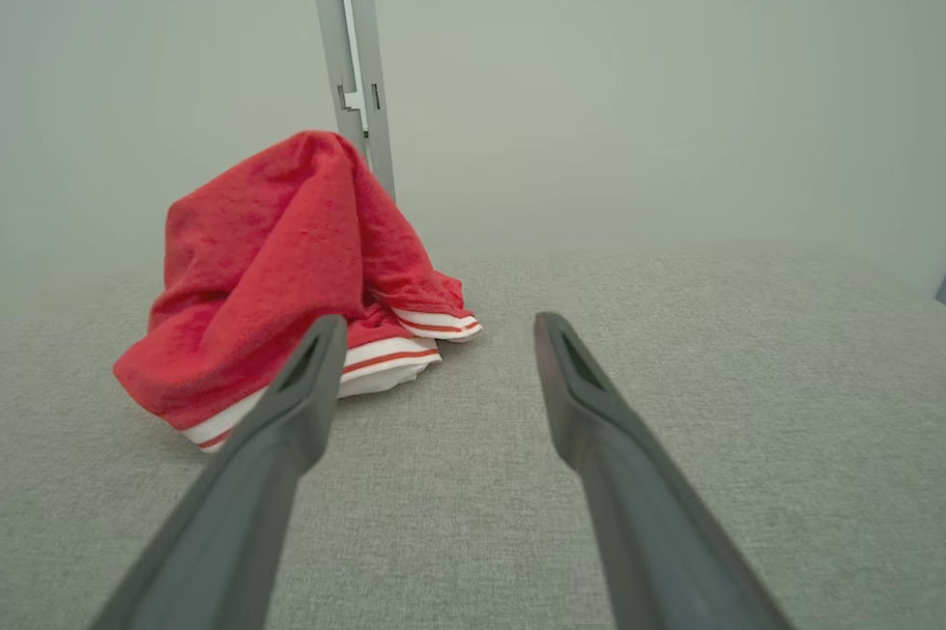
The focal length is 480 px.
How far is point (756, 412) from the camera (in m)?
0.263
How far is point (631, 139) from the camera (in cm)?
70.2
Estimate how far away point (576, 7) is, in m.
0.627
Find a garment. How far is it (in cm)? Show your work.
Pixel: (293, 243)
Edge pixels: (129, 392), (406, 222)
Apparent size = √((406 - 129)² + (392 - 222)²) = 325 px
Real size ≈ 17.3 cm
Distance from the camera = focal length · real size / apparent size = 480 · 17.3 / 325 = 25.6 cm
